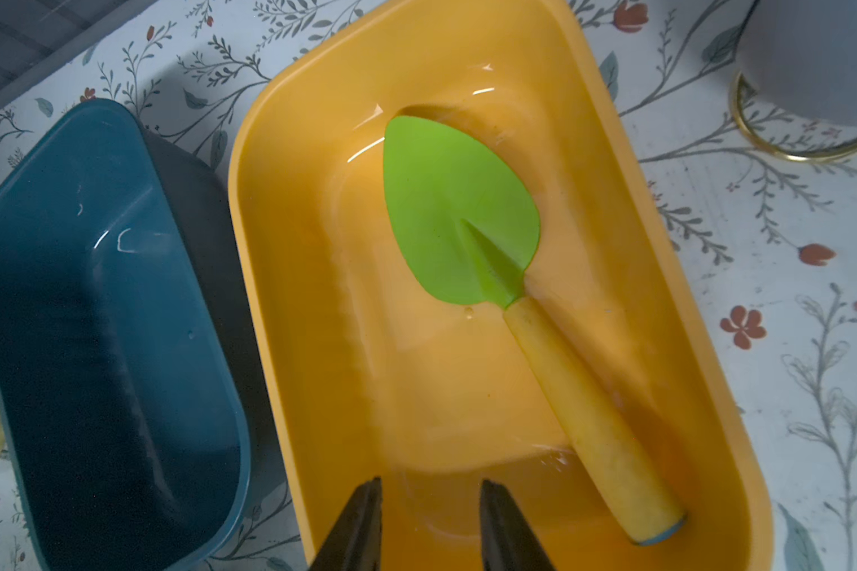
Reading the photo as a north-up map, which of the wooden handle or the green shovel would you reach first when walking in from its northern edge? the green shovel
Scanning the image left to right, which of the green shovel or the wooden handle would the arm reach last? the wooden handle
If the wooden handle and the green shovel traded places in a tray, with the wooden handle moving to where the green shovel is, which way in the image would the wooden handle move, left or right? left
